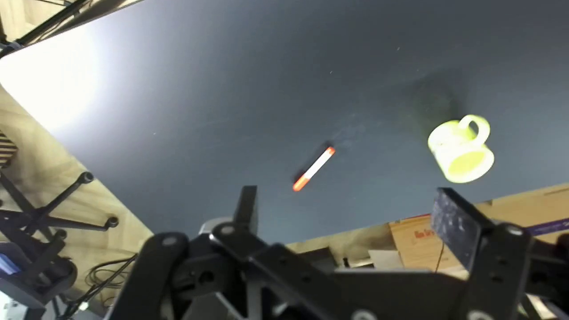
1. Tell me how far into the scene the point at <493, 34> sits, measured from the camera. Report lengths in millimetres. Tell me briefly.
The point at <493, 34> sits about 555 mm away.
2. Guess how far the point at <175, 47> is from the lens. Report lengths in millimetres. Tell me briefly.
The camera is 559 mm from the point at <175, 47>.
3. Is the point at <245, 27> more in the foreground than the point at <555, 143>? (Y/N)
Y
